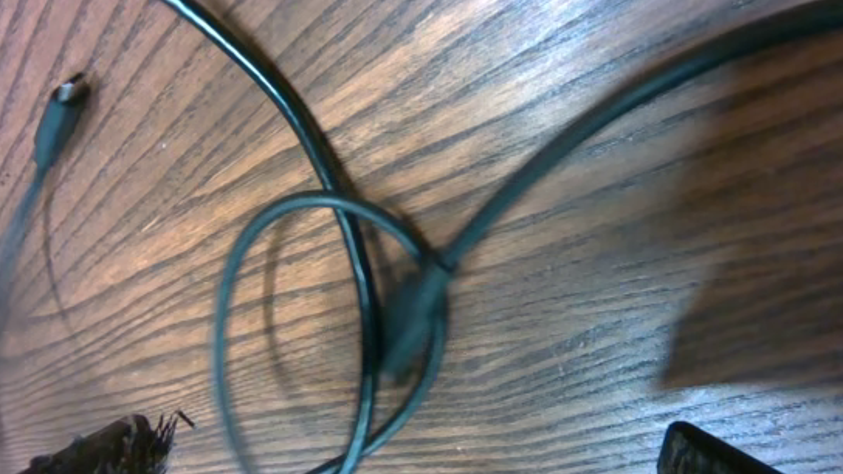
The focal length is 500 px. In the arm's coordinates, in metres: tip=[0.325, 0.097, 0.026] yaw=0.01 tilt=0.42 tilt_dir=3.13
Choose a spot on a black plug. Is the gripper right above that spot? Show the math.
Black plug: pixel (68, 98)
Where the gripper would land: (477, 347)
Gap right in the picture ~ -0.133 m
Gap up in the picture ~ 0.053 m
Picture right, in the arm's axes = (cos(yaw), sin(yaw)) = (cos(0.01), sin(0.01)) = (1.000, 0.010)
Picture up, in the arm's axes = (-sin(yaw), cos(yaw)) = (-0.010, 1.000)
Move = gap right * picture right + gap up * picture up = -0.133 * (1.000, 0.010) + 0.053 * (-0.010, 1.000) = (-0.134, 0.052) m
Target = tip + move = (0.325, 0.097) + (-0.134, 0.052) = (0.191, 0.149) m
Distance to move = sqrt((-0.134)**2 + 0.052**2) = 0.144 m
Lined up (within 0.02 m)? 0.144 >= 0.02, so no
